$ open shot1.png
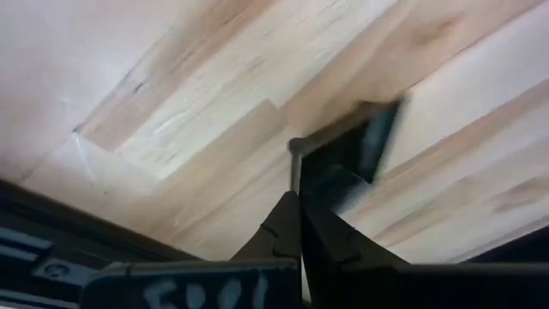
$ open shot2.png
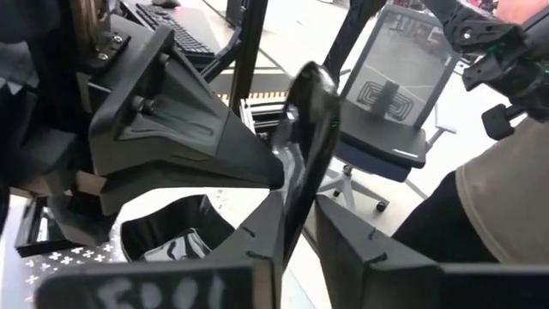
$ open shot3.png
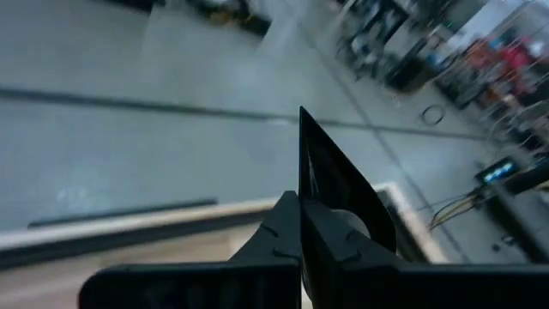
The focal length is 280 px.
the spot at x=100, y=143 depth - 53.3 inches.
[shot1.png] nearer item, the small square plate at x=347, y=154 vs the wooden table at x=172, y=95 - The wooden table.
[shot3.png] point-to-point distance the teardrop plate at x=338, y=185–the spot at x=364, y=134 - 110.6 inches.
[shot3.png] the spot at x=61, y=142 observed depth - 49.7 inches.
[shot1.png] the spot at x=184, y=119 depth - 4.6 inches.
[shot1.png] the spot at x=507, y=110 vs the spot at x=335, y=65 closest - The spot at x=335, y=65.
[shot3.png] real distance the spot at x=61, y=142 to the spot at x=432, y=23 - 165.7 inches.
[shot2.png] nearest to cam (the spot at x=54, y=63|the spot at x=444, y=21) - The spot at x=54, y=63.
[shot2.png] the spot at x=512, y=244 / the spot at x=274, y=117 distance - 24.7 inches.
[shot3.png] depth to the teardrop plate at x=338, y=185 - 4.4 inches.
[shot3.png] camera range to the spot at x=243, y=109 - 81.8 inches.
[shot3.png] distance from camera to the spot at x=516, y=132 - 178.5 inches.
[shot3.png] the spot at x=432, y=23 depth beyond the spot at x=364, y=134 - 33.4 inches.
